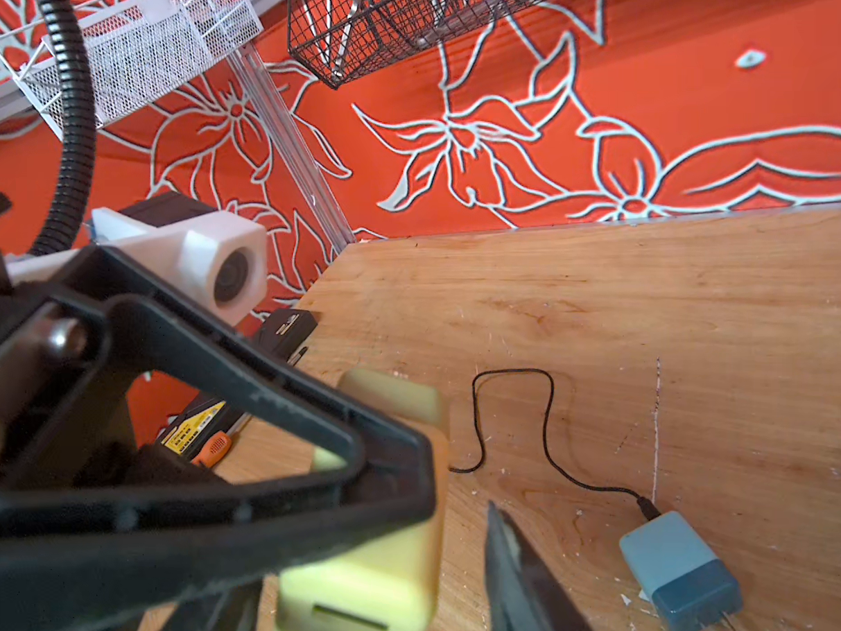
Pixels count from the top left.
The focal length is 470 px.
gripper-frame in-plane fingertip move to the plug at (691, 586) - right 0.165 meters, down 0.161 meters
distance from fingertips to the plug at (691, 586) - 0.247 meters
